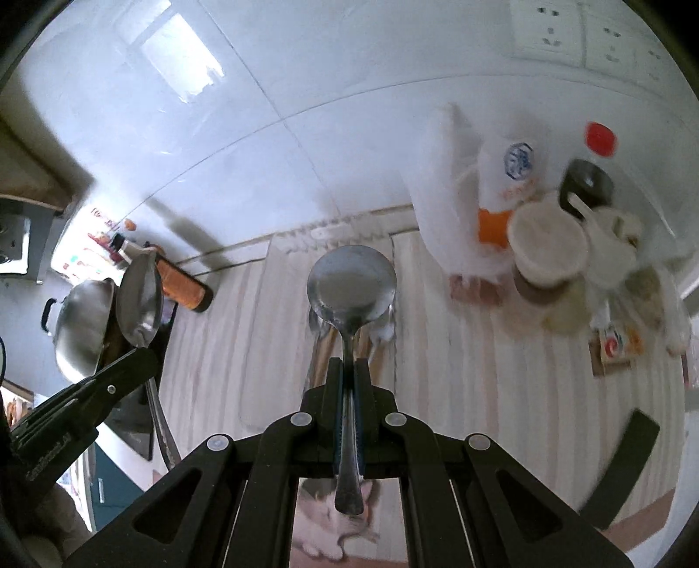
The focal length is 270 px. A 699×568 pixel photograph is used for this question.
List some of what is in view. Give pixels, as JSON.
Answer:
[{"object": "steel pot", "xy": [82, 323]}, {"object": "red-capped bottle", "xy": [588, 181]}]

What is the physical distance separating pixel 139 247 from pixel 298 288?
305 millimetres

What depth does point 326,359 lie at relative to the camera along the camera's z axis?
0.364 m

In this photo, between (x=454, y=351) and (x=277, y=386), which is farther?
(x=277, y=386)

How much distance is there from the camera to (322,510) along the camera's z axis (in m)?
0.273

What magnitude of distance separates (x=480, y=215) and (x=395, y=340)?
187 mm

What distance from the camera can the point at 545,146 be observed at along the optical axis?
0.222 metres

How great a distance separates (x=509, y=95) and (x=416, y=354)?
1.071 ft

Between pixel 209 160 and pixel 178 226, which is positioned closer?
pixel 209 160

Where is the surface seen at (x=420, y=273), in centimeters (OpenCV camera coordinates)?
(10.1, -3.4, 36.9)

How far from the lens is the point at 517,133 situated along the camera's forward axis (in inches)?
8.76

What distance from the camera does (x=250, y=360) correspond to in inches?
16.22

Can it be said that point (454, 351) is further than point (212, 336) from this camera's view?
No

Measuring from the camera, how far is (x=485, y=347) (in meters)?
0.297

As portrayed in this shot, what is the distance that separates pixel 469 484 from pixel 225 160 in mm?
393

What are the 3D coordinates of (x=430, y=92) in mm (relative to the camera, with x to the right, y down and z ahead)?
(83, -208, 206)

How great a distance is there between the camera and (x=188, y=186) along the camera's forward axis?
33.9 cm

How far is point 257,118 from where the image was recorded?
246 mm
